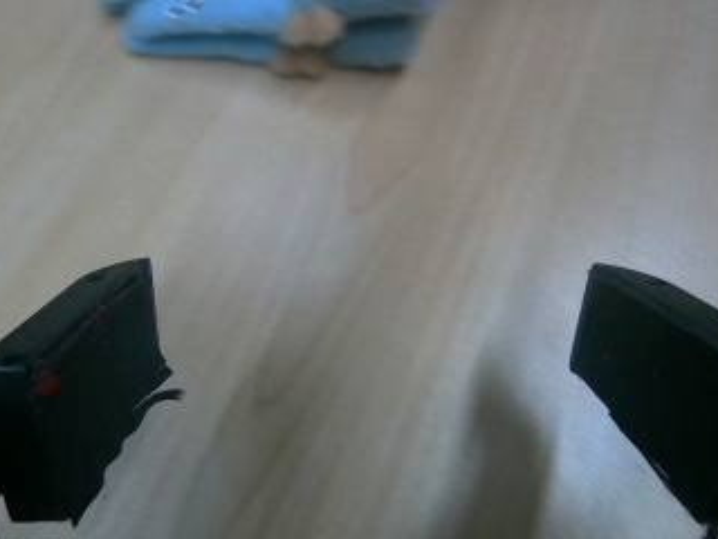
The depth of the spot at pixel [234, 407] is 114 mm.
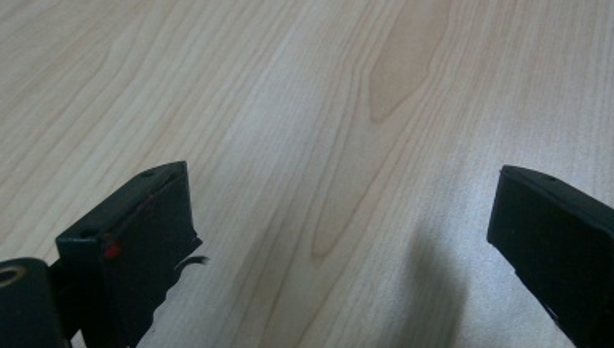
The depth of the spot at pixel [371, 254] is 117 mm.
